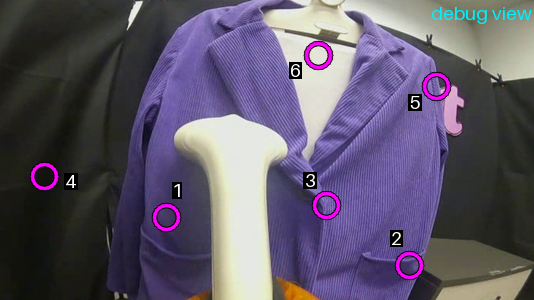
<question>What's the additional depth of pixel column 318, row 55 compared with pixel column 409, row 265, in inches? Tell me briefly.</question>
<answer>Around 2.5 in deeper.</answer>
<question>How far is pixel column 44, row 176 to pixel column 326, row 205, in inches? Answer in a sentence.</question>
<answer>My estimate is 32.2 in.</answer>
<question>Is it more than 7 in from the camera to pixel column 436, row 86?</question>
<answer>Yes</answer>
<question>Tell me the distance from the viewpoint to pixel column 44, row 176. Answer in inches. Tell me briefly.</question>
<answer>Approximately 23.0 in.</answer>
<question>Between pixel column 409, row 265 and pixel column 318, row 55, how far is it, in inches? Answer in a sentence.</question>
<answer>I get 13.2 in.</answer>
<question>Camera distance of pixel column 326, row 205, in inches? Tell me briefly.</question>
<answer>10.6 in or so.</answer>
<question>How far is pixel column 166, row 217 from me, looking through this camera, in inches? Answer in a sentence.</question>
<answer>That's 10.1 in.</answer>
